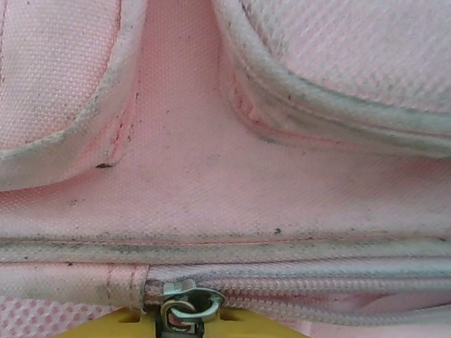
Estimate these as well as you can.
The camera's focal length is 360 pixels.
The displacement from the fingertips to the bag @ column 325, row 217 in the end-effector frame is 3.6 centimeters right, 2.5 centimeters up and 0.9 centimeters forward.
